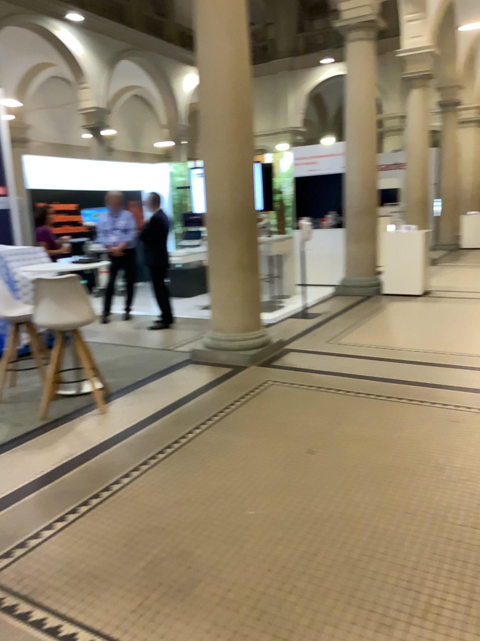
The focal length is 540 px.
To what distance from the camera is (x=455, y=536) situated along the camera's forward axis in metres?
2.40

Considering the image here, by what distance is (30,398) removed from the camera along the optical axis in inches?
178

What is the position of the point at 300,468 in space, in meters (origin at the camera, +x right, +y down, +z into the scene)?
(0.35, 0.89, 3.07)

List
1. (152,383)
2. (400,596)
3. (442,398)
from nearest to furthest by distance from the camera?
(400,596) < (442,398) < (152,383)

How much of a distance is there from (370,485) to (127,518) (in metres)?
1.26

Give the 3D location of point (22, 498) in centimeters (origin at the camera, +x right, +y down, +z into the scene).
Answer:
(-116, 99, 288)

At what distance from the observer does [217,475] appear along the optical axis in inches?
119

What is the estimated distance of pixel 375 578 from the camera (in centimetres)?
214

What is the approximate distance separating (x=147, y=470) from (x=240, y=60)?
145 inches

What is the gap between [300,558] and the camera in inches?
90.3

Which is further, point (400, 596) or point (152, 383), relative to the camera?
point (152, 383)

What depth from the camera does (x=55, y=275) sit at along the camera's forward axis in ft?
13.5

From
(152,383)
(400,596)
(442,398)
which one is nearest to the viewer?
(400,596)

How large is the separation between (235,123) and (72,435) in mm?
3089

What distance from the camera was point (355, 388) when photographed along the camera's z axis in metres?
4.31

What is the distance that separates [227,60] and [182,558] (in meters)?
4.15

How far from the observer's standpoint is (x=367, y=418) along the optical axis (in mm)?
3727

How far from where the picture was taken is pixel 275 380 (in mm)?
4586

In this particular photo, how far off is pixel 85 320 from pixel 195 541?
6.84 ft

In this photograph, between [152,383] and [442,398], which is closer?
[442,398]

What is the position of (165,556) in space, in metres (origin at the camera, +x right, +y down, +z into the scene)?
(-0.32, 1.06, 2.35)

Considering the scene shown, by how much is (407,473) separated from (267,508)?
833 mm

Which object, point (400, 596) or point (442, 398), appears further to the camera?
point (442, 398)
